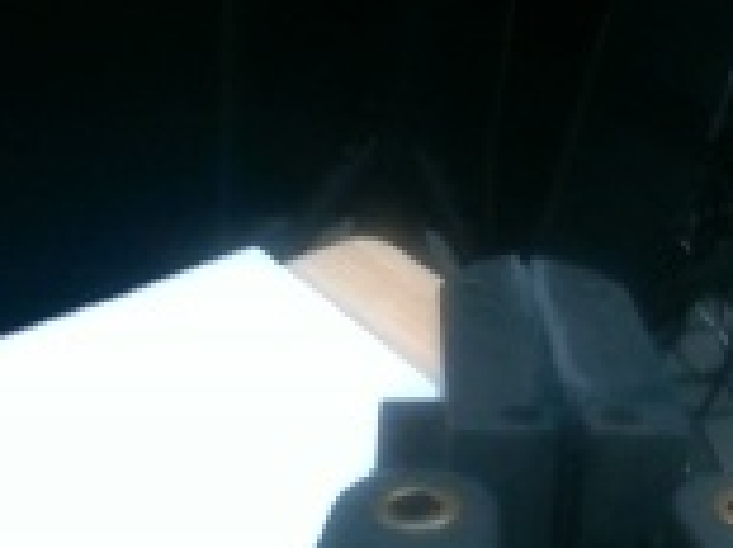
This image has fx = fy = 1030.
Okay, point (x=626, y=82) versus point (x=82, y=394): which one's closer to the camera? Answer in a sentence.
Point (x=82, y=394) is closest.

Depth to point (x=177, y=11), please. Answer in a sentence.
I'd estimate 1.31 m.

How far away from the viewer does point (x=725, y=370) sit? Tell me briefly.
1.70 m.

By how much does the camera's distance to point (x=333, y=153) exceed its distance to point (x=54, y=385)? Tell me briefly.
1.08 m.

